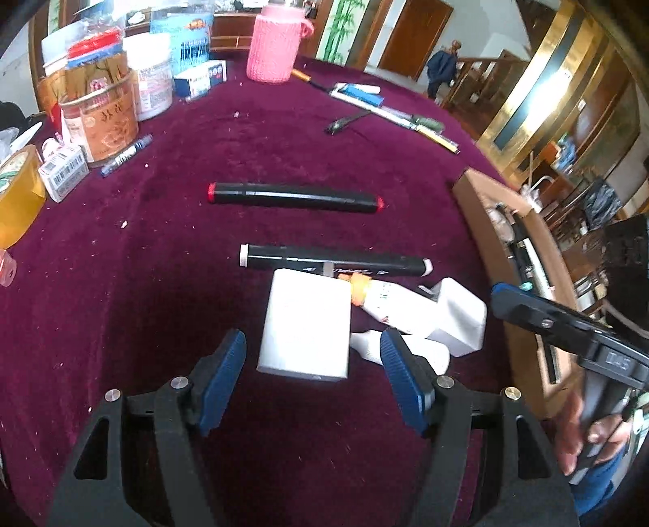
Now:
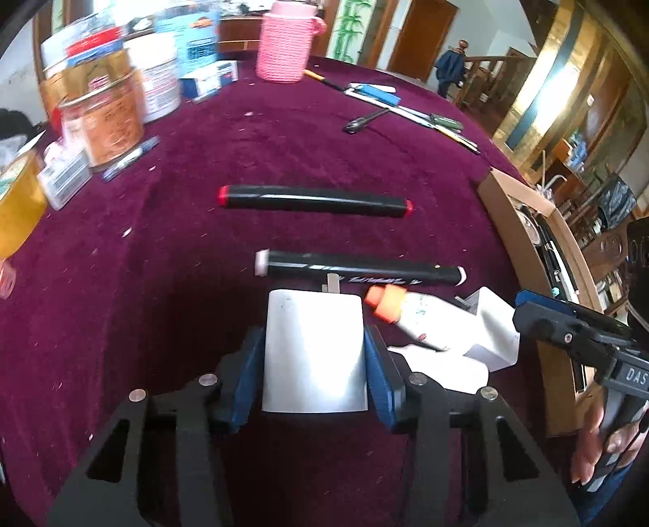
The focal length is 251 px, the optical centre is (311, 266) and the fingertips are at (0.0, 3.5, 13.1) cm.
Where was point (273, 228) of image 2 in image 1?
[256, 222]
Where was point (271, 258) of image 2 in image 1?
[252, 250]
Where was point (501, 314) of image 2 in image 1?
[465, 303]
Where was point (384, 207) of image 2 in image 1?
[357, 204]
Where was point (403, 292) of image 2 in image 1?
[367, 279]
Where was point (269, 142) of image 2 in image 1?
[255, 142]
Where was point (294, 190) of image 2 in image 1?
[276, 187]
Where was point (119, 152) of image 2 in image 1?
[115, 149]
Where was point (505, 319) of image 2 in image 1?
[469, 308]
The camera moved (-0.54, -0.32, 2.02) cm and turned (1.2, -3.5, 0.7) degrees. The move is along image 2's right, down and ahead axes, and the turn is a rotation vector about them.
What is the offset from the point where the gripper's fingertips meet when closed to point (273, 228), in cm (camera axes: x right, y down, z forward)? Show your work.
Same point in image 1: (256, 222)
Lens distortion: small
Corrected for the turn = (256, 222) rotated by (-1.2, 3.5, -0.7) degrees = (272, 228)
Disparity in x = 272 - 273 = -1 px, too small to triangulate
Depth: about 16.5 cm
Right of the camera = (x - centre x) * depth / focal length = (273 - 311) * 16.5 / 251 = -2.5 cm
Down from the camera = (y - centre y) * depth / focal length = (228 - 266) * 16.5 / 251 = -2.5 cm
Offset = (right, down, depth) - fingertips = (-2.5, -2.5, 16.5) - (0.0, 3.5, 13.1) = (-2.5, -6.0, 3.4) cm
Between the fingers? no
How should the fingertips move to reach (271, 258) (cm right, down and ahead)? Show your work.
Same point in image 1: (252, 250)
Lens distortion: small
Corrected for the turn = (252, 250) rotated by (-1.2, 3.5, -0.7) degrees = (268, 256)
Disparity in x = 268 - 271 = -3 px, too small to triangulate
Depth: about 13.8 cm
Right of the camera = (x - centre x) * depth / focal length = (271 - 311) * 13.8 / 251 = -2.2 cm
Down from the camera = (y - centre y) * depth / focal length = (258 - 266) * 13.8 / 251 = -0.4 cm
Offset = (right, down, depth) - fingertips = (-2.2, -0.4, 13.8) - (0.0, 3.5, 13.1) = (-2.2, -3.9, 0.7) cm
Between the fingers? no
